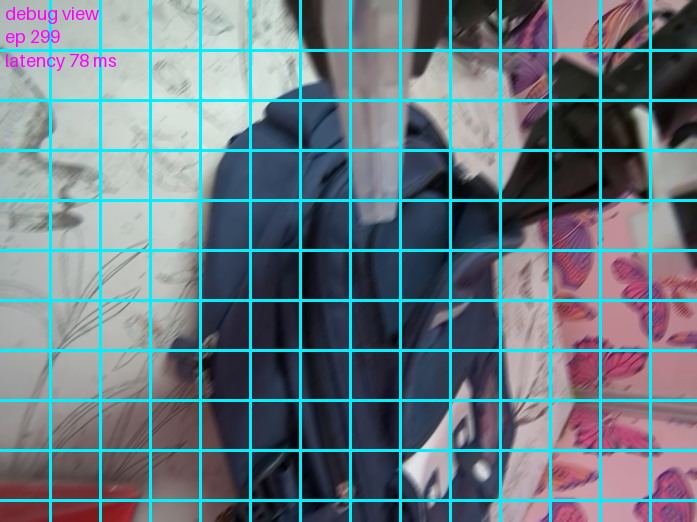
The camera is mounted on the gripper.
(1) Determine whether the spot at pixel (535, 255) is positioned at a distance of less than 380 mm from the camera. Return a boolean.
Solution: false
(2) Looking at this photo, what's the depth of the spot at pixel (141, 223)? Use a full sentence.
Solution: The spot at pixel (141, 223) is at a depth of 242 mm.
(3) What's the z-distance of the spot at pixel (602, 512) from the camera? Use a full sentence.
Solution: In camera coordinates, the spot at pixel (602, 512) has a depth of 560 mm.
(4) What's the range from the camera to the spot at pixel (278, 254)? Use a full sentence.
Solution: In camera coordinates, the spot at pixel (278, 254) has a depth of 209 mm.
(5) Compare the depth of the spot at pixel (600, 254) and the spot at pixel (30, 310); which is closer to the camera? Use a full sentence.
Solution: The spot at pixel (600, 254) and the spot at pixel (30, 310) differ in depth, and the closer of them is the spot at pixel (30, 310).
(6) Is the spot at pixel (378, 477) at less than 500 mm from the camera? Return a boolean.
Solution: true
